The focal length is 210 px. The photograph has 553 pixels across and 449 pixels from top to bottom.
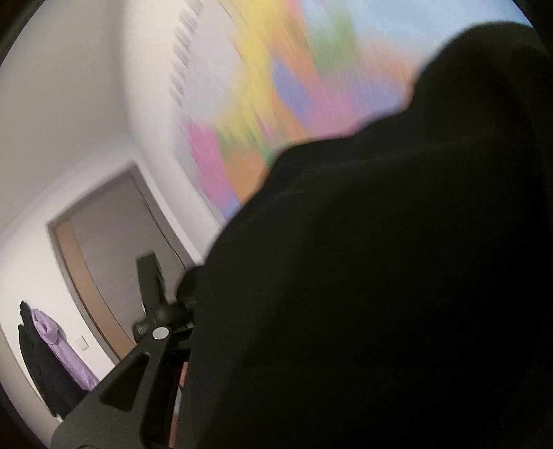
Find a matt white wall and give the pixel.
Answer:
(69, 103)

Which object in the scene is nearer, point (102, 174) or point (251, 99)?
point (251, 99)

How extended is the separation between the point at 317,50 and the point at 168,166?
89.3 cm

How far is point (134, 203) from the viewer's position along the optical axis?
1304mm

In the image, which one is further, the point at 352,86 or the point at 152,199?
the point at 152,199

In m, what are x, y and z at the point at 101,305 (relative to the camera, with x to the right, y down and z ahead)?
(-1.254, 0.597, 1.060)

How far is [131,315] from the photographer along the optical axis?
111.9 centimetres

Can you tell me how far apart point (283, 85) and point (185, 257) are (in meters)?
1.34

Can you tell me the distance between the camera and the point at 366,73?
0.546 feet

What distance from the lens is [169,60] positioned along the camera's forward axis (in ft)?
1.42

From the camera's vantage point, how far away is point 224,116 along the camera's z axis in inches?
15.48

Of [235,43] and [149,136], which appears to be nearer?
[235,43]

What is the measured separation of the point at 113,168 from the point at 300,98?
164.7cm

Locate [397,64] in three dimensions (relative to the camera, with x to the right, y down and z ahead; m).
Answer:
(0.117, -0.153, 0.137)

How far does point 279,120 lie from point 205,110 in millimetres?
243

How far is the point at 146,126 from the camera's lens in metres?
0.87

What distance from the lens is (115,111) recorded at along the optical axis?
1.11 m

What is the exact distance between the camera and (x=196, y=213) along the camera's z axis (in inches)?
35.91
